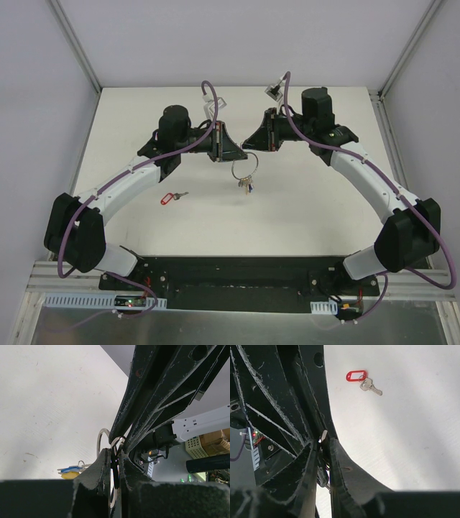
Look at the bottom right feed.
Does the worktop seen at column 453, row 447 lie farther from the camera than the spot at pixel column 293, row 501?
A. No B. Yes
B.

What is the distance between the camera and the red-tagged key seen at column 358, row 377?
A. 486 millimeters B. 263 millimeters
A.

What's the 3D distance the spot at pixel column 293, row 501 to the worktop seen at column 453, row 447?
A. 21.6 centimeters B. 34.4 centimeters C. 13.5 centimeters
B.

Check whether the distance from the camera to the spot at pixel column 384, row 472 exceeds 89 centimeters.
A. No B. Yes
A.

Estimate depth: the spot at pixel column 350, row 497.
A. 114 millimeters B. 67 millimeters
B.

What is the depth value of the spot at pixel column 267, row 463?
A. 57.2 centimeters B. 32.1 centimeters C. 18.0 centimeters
A.

